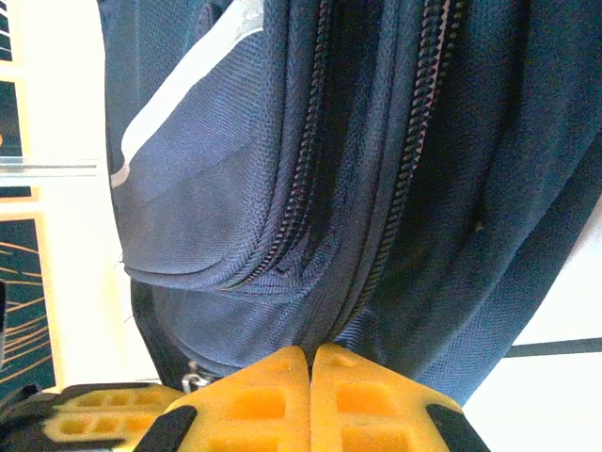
Question: Along the viewing direction, how far away is pixel (238, 203)? In centimetres, please. A rough figure will do.
Answer: 9cm

Question: how far is pixel (356, 374) from pixel (358, 68) in real life
In centimetres, please. A rough figure will do.
Answer: 6cm

Question: How far into the scene is pixel (356, 374), counting from the camera? In centimetres, please. A rough figure will do.
Answer: 7cm

